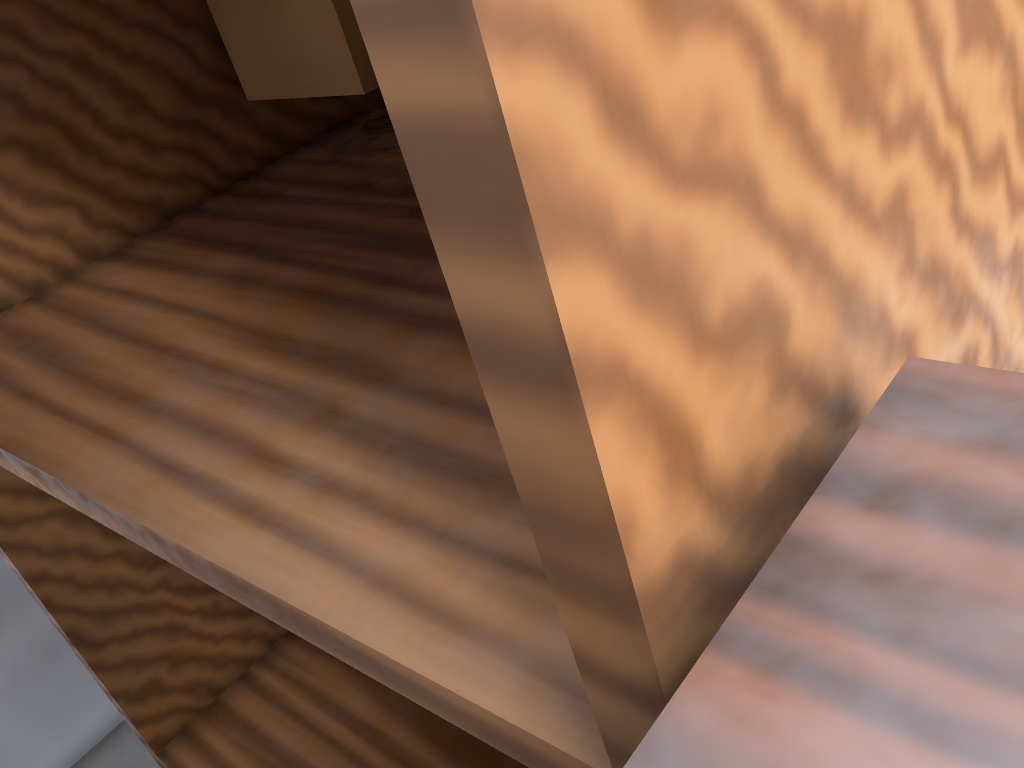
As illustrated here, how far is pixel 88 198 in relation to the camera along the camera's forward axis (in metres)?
1.040

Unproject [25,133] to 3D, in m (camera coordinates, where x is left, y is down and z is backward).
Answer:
(0.512, -0.264, -0.980)

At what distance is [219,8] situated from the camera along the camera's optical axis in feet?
3.477

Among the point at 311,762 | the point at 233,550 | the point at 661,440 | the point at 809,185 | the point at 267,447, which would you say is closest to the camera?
the point at 661,440

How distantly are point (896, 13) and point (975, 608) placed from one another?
0.209m

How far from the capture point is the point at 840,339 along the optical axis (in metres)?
0.341

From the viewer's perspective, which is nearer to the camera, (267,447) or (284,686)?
(267,447)

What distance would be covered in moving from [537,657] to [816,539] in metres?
0.163

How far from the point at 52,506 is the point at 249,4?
60.8 centimetres

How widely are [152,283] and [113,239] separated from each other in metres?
0.172

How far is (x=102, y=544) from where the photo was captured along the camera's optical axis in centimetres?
112.0

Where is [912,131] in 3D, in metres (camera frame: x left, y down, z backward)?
(-0.155, -0.098, -0.360)

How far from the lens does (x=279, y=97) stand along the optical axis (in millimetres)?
1084

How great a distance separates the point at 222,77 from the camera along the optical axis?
44.70 inches

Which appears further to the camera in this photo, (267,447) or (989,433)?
(267,447)

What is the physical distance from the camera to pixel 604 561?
0.860ft

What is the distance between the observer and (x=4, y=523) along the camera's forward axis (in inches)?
40.56

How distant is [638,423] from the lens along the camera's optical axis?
24.8 cm

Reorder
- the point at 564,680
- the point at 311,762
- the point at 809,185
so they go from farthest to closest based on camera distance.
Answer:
the point at 311,762 > the point at 564,680 > the point at 809,185

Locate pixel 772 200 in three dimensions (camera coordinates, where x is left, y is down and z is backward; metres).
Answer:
(-0.079, -0.056, -0.283)

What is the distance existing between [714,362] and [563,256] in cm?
8.1

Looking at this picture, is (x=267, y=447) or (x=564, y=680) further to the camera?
(x=267, y=447)

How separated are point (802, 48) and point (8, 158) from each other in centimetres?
93.3
